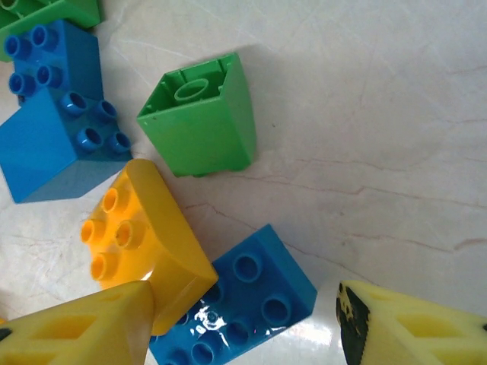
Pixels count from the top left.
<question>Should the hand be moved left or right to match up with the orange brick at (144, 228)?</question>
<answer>Left.</answer>
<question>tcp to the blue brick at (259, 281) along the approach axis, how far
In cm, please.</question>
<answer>About 0.7 centimeters.</answer>
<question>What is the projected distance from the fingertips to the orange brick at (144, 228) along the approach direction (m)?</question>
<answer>About 0.013 meters.</answer>
